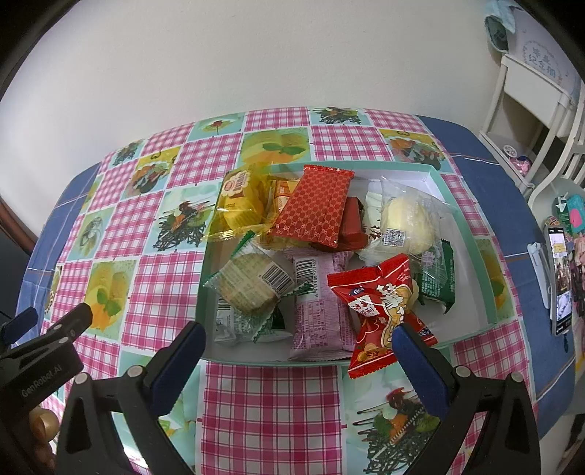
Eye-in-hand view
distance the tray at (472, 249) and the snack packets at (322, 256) ~180mm.
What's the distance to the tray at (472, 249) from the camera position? ~201mm.
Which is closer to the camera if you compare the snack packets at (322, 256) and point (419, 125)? The snack packets at (322, 256).
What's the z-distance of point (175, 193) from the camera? ~308mm.
